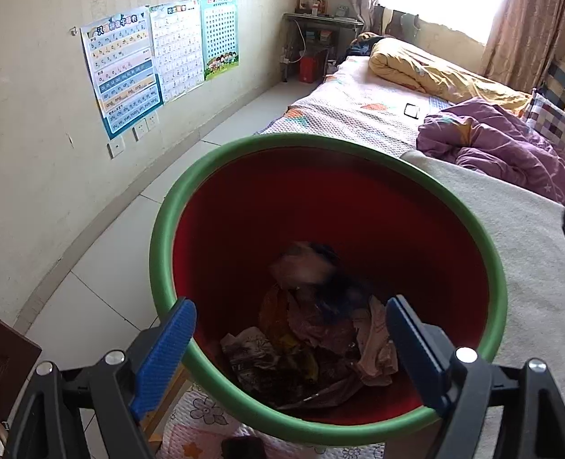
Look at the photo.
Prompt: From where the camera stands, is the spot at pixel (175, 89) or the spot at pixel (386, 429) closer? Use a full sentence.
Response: Of the two, the spot at pixel (175, 89) and the spot at pixel (386, 429), the one nearest the camera is the spot at pixel (386, 429).

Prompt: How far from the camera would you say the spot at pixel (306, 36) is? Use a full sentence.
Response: From the lens, the spot at pixel (306, 36) is about 225.0 cm away.

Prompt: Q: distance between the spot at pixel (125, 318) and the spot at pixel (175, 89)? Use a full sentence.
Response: The spot at pixel (125, 318) and the spot at pixel (175, 89) sit about 121.0 cm from each other.

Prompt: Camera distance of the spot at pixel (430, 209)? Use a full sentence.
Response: The camera sees the spot at pixel (430, 209) at a depth of 22.0 cm.

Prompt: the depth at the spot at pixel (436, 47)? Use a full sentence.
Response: Seen from the camera, the spot at pixel (436, 47) lies at a depth of 191.2 cm.

